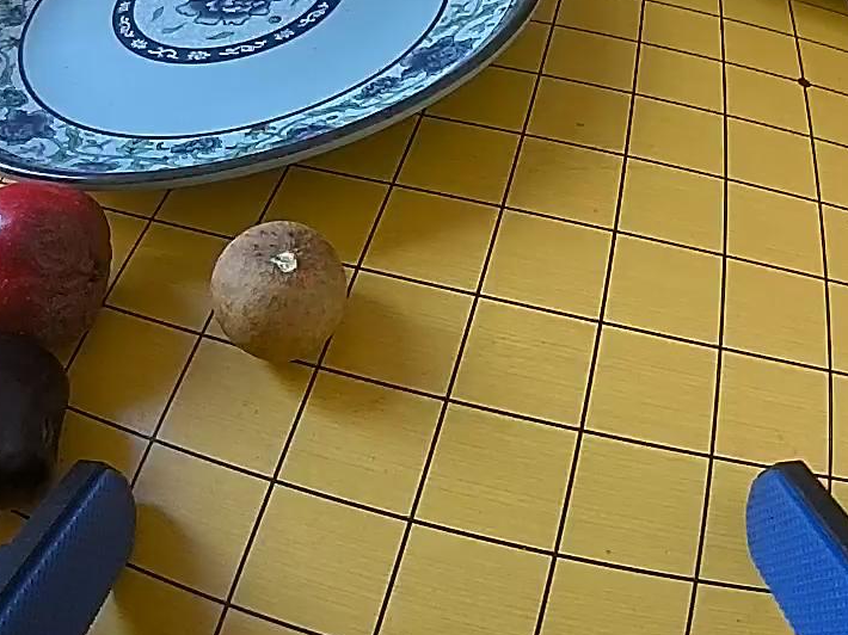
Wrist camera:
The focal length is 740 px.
<question>Would the left arm have the shorter reach to the small tan fruit at column 277, row 283, if arms stood at the photo's left and right edges? Format: JSON</question>
<answer>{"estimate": "yes"}</answer>
<question>Would a block dropped immediately to the image-left of the small tan fruit at column 277, row 283 crowd the space between the small tan fruit at column 277, row 283 and the red fruit at column 32, row 246? Format: JSON</question>
<answer>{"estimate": "yes"}</answer>
<question>When adding a border on one side to centre the blue patterned plate at column 232, row 4, which side is left without a border, right or left? Format: JSON</question>
<answer>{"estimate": "right"}</answer>
<question>Gust hitting the blue patterned plate at column 232, row 4 on its outward-facing side: would it move right or left in the photo? Format: JSON</question>
<answer>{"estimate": "right"}</answer>
